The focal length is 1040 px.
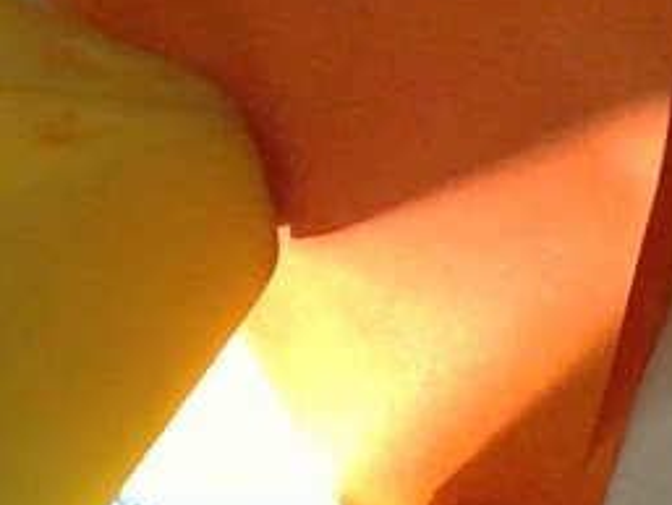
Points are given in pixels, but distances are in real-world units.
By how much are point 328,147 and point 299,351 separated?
0.021 metres

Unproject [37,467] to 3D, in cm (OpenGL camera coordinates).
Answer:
(-2.0, -1.4, -7.1)

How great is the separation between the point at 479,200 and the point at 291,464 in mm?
39

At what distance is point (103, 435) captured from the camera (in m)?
0.075

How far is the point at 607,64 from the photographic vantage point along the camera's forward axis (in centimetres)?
6.7

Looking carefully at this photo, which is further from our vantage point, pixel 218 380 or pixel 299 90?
pixel 218 380

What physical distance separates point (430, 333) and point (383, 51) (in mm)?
23

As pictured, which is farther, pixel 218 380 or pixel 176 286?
pixel 218 380

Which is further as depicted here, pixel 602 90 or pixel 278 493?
pixel 278 493

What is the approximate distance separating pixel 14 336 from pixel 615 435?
45 millimetres

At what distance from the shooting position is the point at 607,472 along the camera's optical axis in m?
0.082

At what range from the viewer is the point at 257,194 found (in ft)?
0.272

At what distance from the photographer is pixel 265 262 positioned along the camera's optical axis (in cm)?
8.5

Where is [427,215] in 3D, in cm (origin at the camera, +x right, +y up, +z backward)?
(0.7, 0.3, -7.9)

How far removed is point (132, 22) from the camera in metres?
0.089

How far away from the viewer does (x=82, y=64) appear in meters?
0.084

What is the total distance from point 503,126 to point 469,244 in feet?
0.033

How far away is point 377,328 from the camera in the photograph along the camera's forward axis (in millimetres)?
87

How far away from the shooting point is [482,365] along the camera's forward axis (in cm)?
8.2

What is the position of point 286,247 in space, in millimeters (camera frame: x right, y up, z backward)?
(-4, 1, -89)
